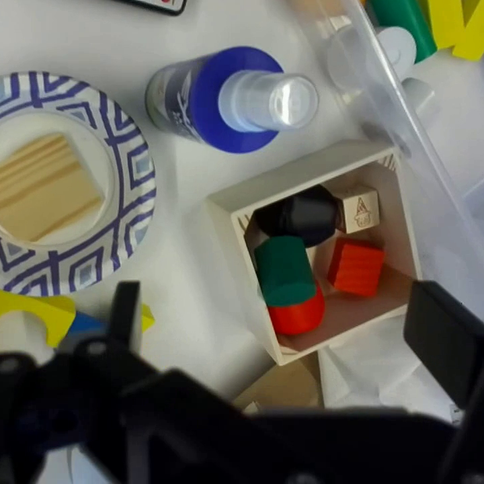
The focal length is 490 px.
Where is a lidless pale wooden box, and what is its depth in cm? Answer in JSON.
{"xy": [353, 163], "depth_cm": 34.8}
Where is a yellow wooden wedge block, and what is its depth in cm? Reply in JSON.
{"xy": [442, 22], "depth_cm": 38.8}
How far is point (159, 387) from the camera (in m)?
0.094
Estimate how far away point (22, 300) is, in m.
0.344
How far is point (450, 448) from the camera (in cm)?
7.6
